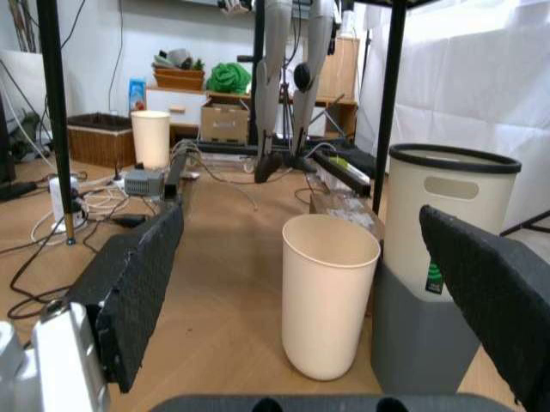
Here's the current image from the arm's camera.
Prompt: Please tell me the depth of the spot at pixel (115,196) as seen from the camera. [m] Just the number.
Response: 1.415

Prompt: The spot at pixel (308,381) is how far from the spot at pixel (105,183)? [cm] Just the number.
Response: 145.3

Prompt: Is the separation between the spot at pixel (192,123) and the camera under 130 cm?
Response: Nope.

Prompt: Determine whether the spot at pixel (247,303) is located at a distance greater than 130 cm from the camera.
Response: Nope.

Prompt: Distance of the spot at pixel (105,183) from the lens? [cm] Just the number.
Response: 157.1

